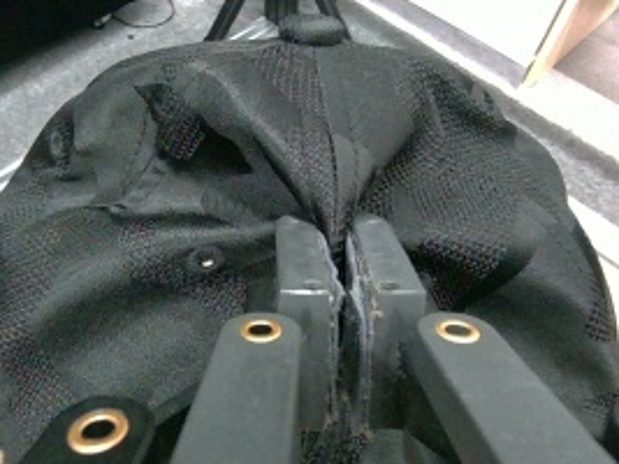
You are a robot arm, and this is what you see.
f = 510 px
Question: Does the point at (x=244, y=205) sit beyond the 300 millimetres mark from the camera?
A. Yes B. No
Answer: B.

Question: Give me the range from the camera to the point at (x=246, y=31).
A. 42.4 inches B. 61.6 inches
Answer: B.

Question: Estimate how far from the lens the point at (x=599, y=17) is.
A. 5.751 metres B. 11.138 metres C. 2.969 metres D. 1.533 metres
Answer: D.

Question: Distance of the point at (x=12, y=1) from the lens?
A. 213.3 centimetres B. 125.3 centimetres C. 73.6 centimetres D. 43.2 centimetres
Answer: B.

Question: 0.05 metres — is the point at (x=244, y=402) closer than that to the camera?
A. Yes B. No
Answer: B.

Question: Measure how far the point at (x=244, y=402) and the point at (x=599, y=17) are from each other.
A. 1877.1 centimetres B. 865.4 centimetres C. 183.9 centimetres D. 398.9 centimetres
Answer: C.

